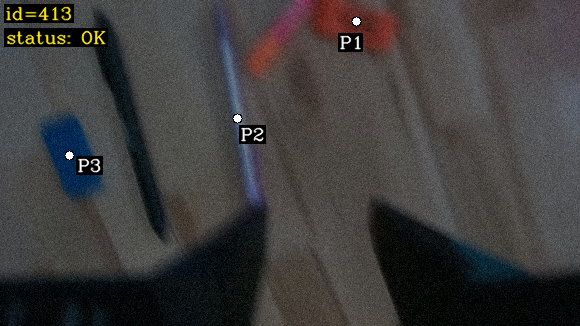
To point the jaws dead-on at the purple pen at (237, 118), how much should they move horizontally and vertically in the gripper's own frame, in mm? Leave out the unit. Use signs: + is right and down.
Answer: -47, -17
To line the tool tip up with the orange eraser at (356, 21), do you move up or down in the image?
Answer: up
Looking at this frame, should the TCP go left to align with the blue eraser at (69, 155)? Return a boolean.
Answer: True
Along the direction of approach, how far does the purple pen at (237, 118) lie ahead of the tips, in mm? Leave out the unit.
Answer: 88
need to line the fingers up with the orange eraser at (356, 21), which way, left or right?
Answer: right
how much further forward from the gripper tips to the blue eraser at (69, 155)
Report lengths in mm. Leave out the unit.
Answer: 79
